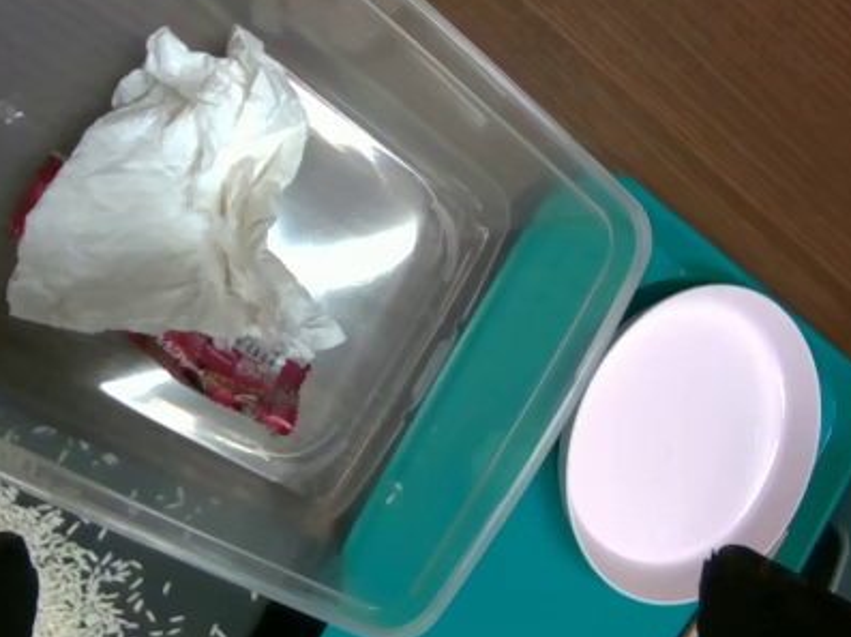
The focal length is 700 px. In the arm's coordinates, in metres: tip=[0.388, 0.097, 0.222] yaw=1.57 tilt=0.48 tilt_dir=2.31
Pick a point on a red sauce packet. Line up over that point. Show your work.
Red sauce packet: at (243, 376)
Where the gripper would land: (199, 350)
Gap right in the picture ≈ 0.017 m
Gap up in the picture ≈ -0.012 m
Picture right, in the arm's axes = (cos(yaw), sin(yaw)) = (cos(1.57), sin(1.57)) = (0.001, 1.000)
Picture up, in the arm's axes = (-sin(yaw), cos(yaw)) = (-1.000, 0.001)
Move = gap right * picture right + gap up * picture up = 0.017 * (0.001, 1.000) + (-0.012) * (-1.000, 0.001) = (0.012, 0.017) m
New position = tip + move = (0.388, 0.097) + (0.012, 0.017) = (0.400, 0.114) m
Length of the move = sqrt(0.012^2 + 0.017^2) = 0.021 m
Lined up already (within 0.02 m)? 0.021 >= 0.02, so no
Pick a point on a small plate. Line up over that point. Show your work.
Small plate: at (691, 442)
Where the gripper would land: (199, 350)
Gap right in the picture ≈ 0.291 m
Gap up in the picture ≈ -0.079 m
Picture right, in the arm's axes = (cos(yaw), sin(yaw)) = (cos(1.57), sin(1.57)) = (0.001, 1.000)
Picture up, in the arm's axes = (-sin(yaw), cos(yaw)) = (-1.000, 0.001)
Move = gap right * picture right + gap up * picture up = 0.291 * (0.001, 1.000) + (-0.079) * (-1.000, 0.001) = (0.079, 0.291) m
New position = tip + move = (0.388, 0.097) + (0.079, 0.291) = (0.467, 0.388) m
Length of the move = sqrt(0.079^2 + 0.291^2) = 0.302 m
Lined up already (within 0.02 m)? 0.302 >= 0.02, so no
